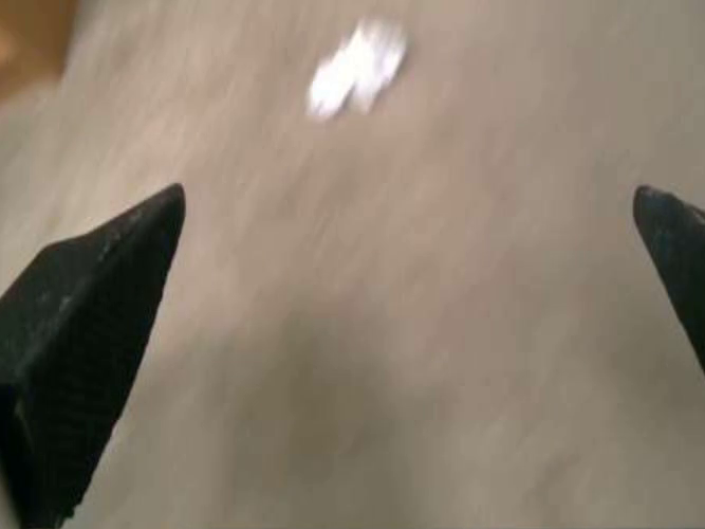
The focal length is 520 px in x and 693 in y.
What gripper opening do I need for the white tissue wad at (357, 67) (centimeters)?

7.3

